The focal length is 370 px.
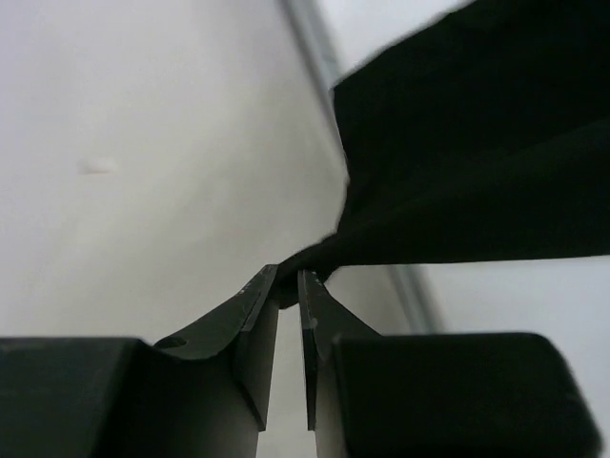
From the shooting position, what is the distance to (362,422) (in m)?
0.03

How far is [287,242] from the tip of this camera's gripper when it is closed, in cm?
11.3

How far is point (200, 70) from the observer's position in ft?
0.82

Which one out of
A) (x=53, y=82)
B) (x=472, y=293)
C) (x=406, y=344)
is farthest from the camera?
(x=472, y=293)

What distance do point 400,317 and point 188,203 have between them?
0.20 m

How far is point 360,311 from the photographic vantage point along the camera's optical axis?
0.981 feet

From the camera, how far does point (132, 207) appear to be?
20.4 centimetres

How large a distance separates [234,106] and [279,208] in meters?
0.08

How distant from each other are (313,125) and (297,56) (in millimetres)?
65

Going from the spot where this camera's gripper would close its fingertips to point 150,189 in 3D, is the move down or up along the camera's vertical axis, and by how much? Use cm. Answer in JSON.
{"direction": "up", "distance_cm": 4.2}

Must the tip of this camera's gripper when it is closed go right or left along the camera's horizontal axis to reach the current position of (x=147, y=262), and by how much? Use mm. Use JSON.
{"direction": "left", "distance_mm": 78}

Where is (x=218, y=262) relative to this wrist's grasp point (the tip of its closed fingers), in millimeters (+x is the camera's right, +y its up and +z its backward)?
(-44, -1, -76)

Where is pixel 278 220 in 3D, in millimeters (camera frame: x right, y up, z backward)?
(-14, 9, -262)

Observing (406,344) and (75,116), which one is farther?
(75,116)

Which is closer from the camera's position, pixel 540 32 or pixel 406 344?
pixel 406 344

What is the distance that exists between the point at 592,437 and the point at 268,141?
0.27m

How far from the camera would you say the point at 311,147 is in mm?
308

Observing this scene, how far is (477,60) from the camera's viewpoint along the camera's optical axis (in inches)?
8.63

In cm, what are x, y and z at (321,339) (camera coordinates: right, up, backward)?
(0.5, -2.2, -7.7)

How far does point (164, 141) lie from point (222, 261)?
0.08 meters

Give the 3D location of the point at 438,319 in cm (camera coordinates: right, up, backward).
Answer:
(11.1, -6.7, -29.1)

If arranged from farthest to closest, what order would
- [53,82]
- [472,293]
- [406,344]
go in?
[472,293], [53,82], [406,344]

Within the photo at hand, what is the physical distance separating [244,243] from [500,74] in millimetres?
183

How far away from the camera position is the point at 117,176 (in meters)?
0.20

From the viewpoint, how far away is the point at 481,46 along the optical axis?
21.6 cm

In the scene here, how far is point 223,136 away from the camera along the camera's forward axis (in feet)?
0.82
